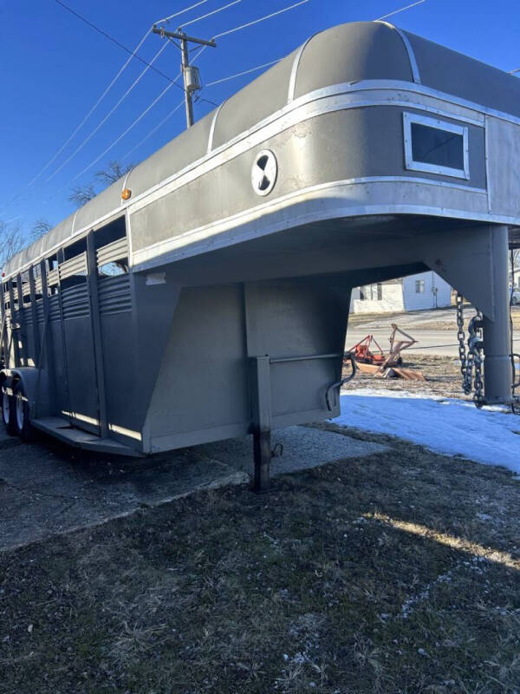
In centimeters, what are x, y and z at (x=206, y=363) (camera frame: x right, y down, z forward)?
(-45, 14, 440)

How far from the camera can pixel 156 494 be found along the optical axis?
181 inches

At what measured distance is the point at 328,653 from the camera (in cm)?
257

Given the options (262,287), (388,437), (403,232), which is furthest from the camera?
(388,437)

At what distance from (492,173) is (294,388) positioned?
2681 mm

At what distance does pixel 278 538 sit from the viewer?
3.79 meters

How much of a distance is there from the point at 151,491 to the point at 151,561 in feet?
4.06

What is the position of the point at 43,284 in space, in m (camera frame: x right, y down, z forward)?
(-2.52, -0.72, 6.06)

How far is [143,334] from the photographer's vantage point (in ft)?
13.4

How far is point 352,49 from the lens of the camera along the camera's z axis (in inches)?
97.8

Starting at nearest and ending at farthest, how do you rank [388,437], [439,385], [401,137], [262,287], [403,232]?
[401,137]
[403,232]
[262,287]
[388,437]
[439,385]

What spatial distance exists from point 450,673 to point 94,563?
2.24m

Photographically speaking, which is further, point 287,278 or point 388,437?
point 388,437

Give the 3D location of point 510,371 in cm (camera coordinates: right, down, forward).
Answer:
(132, 13, 272)

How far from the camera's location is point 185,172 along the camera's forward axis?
3510 millimetres

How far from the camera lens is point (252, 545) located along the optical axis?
3695mm

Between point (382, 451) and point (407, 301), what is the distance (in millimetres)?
33281

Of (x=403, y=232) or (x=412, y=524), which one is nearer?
(x=403, y=232)

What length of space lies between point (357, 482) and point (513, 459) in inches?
69.9

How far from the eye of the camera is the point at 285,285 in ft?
15.6

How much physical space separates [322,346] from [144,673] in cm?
326

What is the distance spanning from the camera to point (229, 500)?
4.51 meters

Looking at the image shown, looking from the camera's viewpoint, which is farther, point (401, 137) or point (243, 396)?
point (243, 396)
